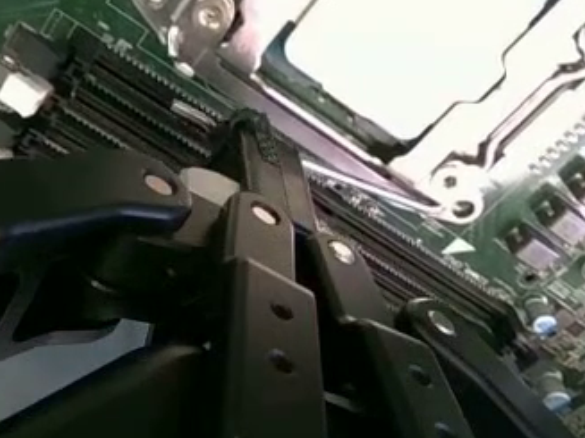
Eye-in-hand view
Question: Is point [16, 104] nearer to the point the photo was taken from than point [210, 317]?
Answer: no

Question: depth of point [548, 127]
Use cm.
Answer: ~17.6 centimeters

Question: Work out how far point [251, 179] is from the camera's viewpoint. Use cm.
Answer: ~13.6 centimeters

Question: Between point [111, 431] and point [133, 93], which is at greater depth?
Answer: point [133, 93]

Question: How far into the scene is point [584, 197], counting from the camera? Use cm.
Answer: ~18.2 centimeters

